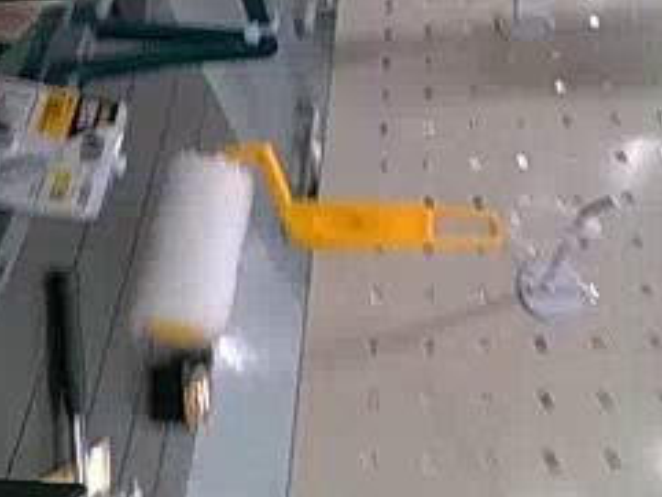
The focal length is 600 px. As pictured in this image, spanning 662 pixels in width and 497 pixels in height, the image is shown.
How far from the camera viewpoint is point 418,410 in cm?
29.8

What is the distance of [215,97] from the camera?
3.122 feet

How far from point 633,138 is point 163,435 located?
2.056ft

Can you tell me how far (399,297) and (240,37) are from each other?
0.538 feet

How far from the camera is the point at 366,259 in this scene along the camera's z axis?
34.3cm

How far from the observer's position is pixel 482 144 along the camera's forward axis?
364 millimetres

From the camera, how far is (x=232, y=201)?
10.71 inches

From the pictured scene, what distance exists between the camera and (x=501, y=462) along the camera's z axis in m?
0.279

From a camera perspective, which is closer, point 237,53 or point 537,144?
point 237,53

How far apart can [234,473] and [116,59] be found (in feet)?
2.924

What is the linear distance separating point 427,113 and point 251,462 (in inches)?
36.50

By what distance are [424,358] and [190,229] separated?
13.6cm

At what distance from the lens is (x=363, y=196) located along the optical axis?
0.363 meters

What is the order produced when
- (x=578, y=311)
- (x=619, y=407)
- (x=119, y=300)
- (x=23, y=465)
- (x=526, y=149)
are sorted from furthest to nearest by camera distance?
(x=119, y=300)
(x=23, y=465)
(x=526, y=149)
(x=578, y=311)
(x=619, y=407)

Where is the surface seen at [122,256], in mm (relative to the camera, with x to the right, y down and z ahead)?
(-223, 9, 669)

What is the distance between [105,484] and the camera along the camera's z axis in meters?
0.615

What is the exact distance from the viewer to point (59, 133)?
12.04 inches

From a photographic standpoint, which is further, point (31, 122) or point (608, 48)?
point (608, 48)

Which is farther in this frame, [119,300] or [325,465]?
[119,300]

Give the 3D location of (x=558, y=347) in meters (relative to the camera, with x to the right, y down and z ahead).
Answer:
(0.118, 0.051, 0.297)

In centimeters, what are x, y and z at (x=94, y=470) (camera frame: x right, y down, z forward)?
(-22.5, 21.4, 59.6)

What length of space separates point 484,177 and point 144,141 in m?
0.490

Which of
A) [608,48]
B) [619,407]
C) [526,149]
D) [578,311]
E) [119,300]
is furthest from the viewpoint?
[119,300]
